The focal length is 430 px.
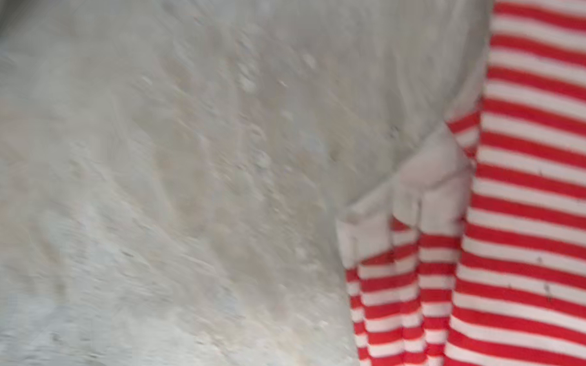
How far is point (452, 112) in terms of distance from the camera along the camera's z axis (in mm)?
153

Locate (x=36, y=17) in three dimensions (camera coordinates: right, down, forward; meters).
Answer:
(-0.088, -0.053, 0.177)

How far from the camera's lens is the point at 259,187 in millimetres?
165

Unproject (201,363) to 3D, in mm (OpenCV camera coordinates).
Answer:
(-34, 66, 168)

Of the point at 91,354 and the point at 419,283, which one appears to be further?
the point at 91,354

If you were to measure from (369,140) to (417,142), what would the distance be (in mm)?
18

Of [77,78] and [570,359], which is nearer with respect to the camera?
[570,359]

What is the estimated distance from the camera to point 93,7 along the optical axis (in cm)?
17.4

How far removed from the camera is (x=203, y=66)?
0.168 metres

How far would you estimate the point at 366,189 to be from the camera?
159 mm

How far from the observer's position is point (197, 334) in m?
0.168

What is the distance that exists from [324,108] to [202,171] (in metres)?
0.050

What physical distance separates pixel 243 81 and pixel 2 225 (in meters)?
0.103

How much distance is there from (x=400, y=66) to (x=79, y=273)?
0.139 metres

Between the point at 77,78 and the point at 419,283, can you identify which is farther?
the point at 77,78

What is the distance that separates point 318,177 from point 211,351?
7.5 cm

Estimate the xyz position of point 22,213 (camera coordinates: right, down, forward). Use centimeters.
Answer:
(-9.8, 1.2, 17.8)

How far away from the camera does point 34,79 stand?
17.7cm

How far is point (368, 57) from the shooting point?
16.0cm

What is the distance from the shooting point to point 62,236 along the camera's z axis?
0.176 m

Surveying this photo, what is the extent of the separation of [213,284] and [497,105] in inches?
4.68
